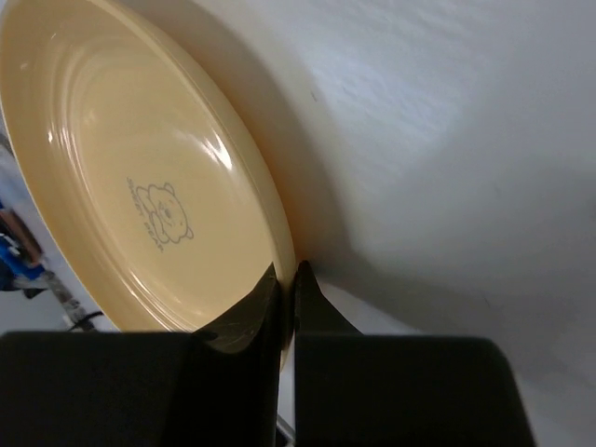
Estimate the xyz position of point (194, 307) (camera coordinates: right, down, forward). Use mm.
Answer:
(-65, 50, 212)

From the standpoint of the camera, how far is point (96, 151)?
0.200 metres

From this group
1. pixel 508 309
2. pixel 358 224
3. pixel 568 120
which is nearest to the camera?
pixel 568 120

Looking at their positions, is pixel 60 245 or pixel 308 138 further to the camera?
pixel 60 245

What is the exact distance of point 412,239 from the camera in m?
0.106

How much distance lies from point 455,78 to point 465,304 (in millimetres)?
63

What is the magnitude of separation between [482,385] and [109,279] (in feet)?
0.833

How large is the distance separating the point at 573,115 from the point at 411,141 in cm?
3.3

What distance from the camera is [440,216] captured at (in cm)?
9.6

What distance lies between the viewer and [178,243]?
190 mm

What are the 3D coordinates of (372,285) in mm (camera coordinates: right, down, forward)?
(23, 23, 128)

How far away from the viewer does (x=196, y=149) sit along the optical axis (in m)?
0.145

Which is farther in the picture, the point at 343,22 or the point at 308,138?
the point at 308,138

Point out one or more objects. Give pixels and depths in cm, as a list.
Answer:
- round tan-yellow plate (120, 158): 18.7 cm

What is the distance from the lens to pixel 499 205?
0.084 m

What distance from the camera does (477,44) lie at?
71 millimetres

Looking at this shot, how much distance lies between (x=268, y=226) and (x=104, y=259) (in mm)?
171

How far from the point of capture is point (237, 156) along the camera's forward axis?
0.372ft
